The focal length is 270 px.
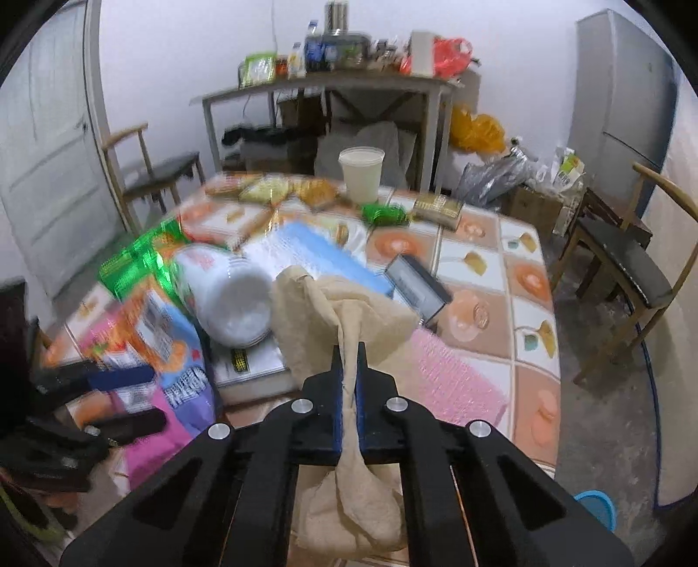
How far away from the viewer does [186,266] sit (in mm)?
204

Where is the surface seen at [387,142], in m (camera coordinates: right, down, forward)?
(0.225, -0.795, 1.309)

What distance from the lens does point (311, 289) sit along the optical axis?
145 mm

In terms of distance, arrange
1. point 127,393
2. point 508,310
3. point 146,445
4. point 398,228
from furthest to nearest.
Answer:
point 398,228
point 508,310
point 127,393
point 146,445

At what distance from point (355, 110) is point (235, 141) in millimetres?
888

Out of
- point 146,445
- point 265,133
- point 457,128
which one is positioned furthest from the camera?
point 457,128

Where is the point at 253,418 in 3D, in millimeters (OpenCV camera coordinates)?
(-75, 105, 187)

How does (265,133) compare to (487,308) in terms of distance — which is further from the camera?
(265,133)

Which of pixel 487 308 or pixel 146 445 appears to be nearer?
pixel 146 445

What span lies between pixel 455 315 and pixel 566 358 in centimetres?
83.6

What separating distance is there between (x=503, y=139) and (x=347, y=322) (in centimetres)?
183.9

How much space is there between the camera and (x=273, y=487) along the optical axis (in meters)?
0.048

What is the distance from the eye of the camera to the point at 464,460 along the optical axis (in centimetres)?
6.2

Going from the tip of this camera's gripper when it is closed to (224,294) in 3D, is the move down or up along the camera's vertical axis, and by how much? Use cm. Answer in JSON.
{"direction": "up", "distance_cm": 3.2}

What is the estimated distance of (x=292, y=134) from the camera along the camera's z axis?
119.2 cm

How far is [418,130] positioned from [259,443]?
1.629m

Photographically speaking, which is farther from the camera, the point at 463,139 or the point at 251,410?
the point at 463,139

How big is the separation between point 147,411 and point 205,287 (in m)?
0.092

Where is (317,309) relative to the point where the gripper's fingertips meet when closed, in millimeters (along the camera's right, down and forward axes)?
(-16, -25, 8)

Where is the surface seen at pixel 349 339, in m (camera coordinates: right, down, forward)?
(0.001, 0.023, 0.117)

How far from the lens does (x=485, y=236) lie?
0.381m

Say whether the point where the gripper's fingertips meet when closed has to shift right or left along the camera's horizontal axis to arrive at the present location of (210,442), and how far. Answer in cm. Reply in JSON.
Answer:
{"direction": "left", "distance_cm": 4.0}

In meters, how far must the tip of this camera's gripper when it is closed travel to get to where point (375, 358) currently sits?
0.025

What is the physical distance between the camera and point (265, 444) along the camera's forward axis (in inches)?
2.44

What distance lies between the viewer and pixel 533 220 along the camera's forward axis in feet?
3.779

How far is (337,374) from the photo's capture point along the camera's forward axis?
0.100m

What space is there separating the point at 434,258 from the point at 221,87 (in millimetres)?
2143
